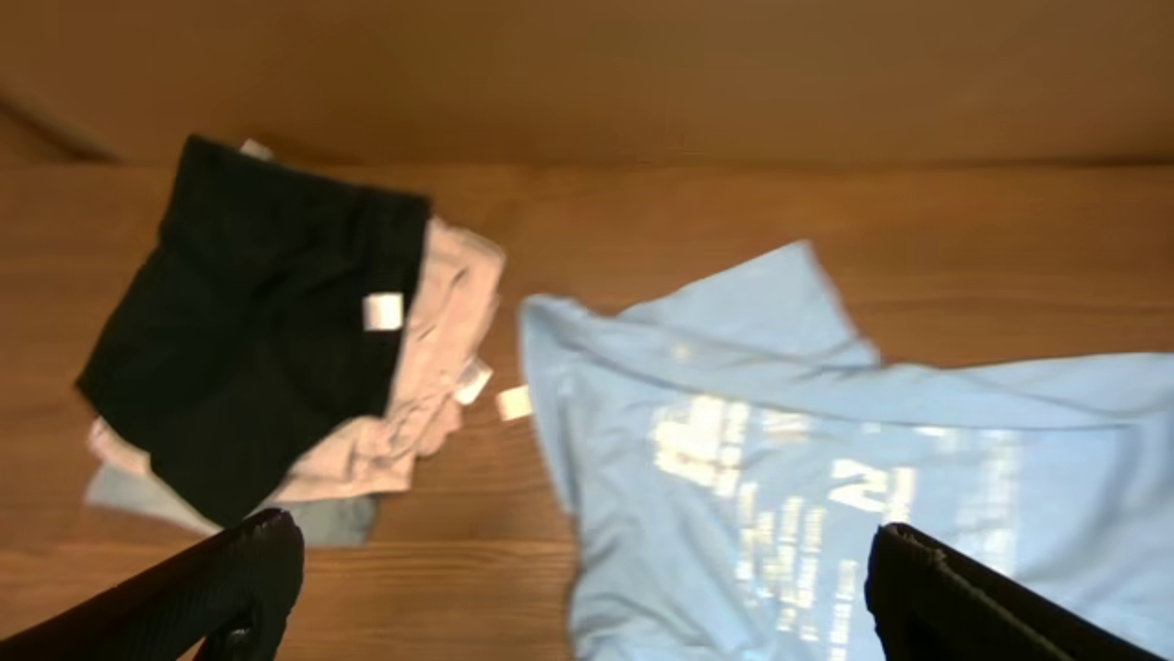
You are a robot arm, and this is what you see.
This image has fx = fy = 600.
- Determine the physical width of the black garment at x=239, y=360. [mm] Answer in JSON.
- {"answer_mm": 211}
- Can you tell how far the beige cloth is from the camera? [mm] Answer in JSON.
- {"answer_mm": 458}
